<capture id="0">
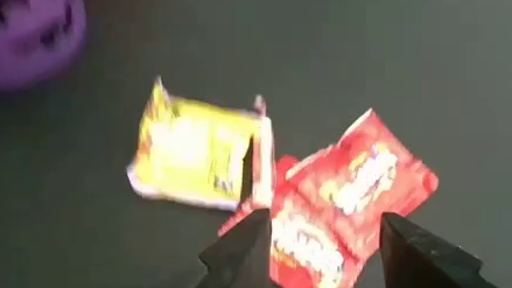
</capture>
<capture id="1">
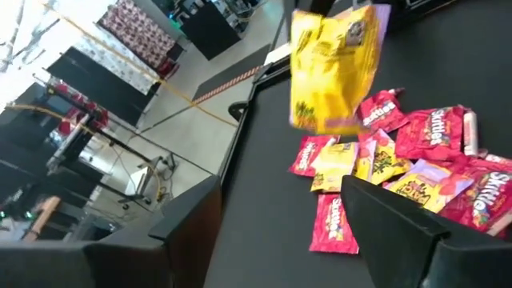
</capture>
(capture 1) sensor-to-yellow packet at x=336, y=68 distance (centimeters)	15.7
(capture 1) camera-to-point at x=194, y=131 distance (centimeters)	310.6
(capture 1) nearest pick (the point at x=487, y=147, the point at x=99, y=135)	point at x=487, y=147
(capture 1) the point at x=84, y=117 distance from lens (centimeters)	248.5
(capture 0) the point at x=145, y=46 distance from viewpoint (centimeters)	29.5
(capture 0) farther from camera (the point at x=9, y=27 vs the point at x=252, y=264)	point at x=9, y=27
